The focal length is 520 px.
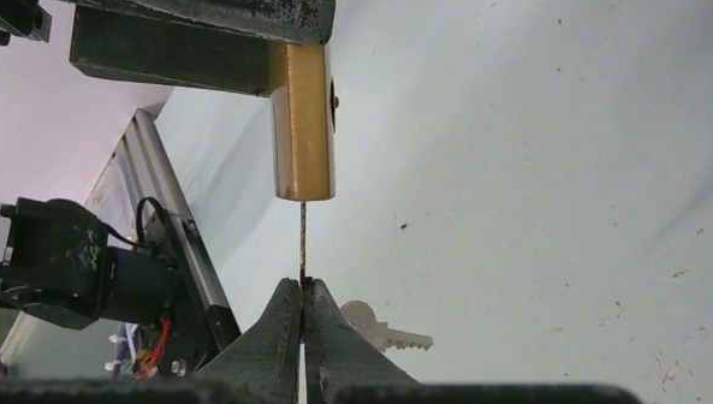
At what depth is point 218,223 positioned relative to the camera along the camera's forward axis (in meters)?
0.448

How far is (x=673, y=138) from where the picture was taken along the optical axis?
0.745 ft

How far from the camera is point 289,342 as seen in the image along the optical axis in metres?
0.094

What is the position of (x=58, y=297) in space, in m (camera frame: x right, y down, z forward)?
(-0.220, 0.070, 0.357)

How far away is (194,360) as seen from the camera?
0.389 metres

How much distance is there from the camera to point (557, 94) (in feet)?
0.881

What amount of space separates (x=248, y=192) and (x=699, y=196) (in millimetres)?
312

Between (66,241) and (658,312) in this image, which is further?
(66,241)

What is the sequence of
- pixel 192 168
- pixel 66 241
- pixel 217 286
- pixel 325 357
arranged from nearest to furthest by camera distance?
1. pixel 325 357
2. pixel 66 241
3. pixel 217 286
4. pixel 192 168

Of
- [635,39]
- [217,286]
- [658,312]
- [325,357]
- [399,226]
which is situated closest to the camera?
[325,357]

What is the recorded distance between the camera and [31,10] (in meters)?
0.136

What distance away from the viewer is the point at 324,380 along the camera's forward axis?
0.076 meters

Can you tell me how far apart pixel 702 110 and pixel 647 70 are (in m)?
0.031

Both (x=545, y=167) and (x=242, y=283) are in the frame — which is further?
(x=242, y=283)

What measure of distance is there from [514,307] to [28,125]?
24.65 inches

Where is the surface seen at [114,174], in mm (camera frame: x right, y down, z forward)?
(-319, -36, 654)

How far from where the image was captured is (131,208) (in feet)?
1.905

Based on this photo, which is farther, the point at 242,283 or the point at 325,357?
the point at 242,283

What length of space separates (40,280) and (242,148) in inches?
7.74

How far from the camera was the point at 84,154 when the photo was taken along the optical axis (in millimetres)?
671

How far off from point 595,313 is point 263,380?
18.7cm

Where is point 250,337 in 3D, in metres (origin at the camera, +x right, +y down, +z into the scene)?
(-0.020, 0.026, 0.096)

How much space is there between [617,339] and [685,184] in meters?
0.067
